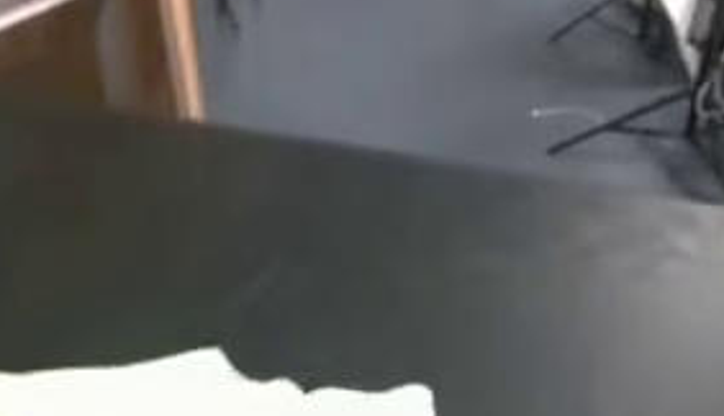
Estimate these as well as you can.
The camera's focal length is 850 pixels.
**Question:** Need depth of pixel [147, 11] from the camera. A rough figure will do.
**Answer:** 1.27 meters

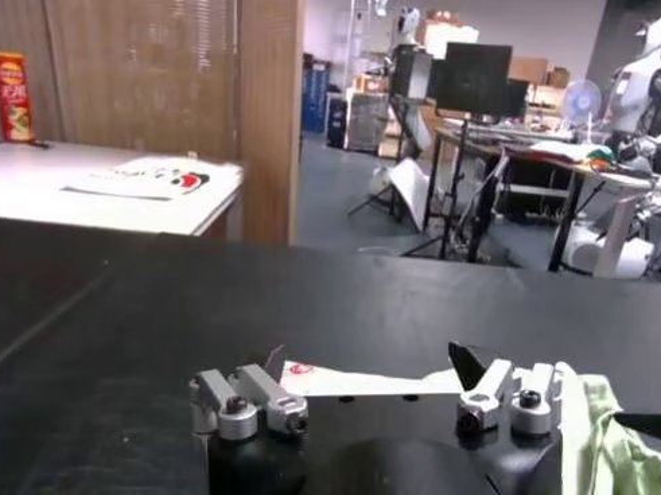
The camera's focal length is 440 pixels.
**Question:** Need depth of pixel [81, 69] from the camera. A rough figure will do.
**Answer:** 1.26 meters

